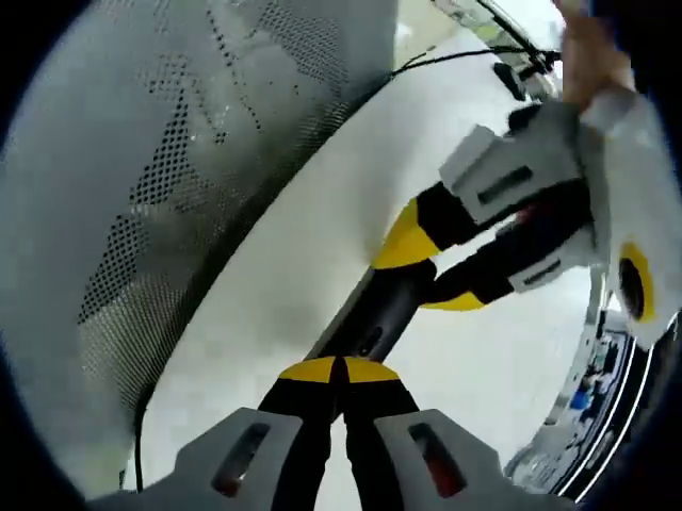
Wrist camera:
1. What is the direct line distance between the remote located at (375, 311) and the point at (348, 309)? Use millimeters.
17 mm
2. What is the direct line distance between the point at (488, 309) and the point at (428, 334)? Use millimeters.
85 mm
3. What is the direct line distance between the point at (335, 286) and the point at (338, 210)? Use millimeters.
47 mm
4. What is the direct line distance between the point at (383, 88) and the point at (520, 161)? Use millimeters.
150 mm
